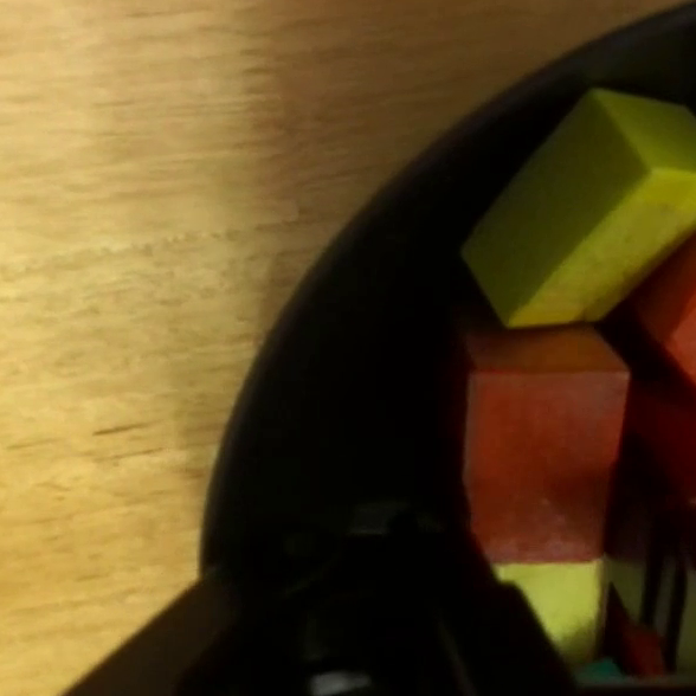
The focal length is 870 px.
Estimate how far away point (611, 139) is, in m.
0.130
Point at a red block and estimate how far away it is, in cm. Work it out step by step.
Position in the image: (547, 375)
Edge pixels: (544, 562), (547, 330)
Size in the image = √((547 − 544)² + (562 − 330)²) = 232 px
Actual size ≈ 4.1 cm
Depth = focal length × actual size ÷ size in the image = 870 × 4.1 ÷ 232 = 15.4 cm
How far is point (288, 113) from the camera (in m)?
0.162
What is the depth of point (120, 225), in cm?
16.8
